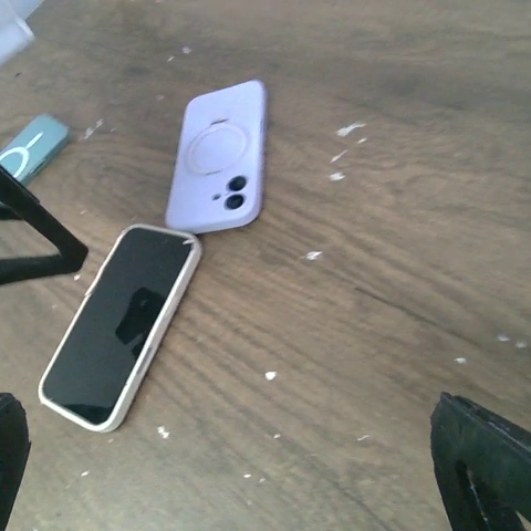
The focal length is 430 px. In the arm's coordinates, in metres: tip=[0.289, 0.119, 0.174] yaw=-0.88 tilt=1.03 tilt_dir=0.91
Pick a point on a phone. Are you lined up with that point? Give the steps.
Phone: pixel (105, 353)
Where the gripper would land if lowered straight down: (333, 483)
Gap right in the picture ≈ -0.145 m
Gap up in the picture ≈ 0.085 m
Picture right, in the arm's axes = (cos(yaw), sin(yaw)) = (cos(-0.88), sin(-0.88)) = (0.637, -0.771)
Picture up, in the arm's axes = (-sin(yaw), cos(yaw)) = (0.771, 0.637)
Move = gap right * picture right + gap up * picture up = -0.145 * (0.637, -0.771) + 0.085 * (0.771, 0.637) = (-0.027, 0.166) m
New position = tip + move = (0.289, 0.119) + (-0.027, 0.166) = (0.262, 0.285) m
Distance to move = sqrt((-0.027)^2 + 0.166^2) = 0.168 m
Lined up (within 0.02 m)? 0.168 >= 0.02, so no
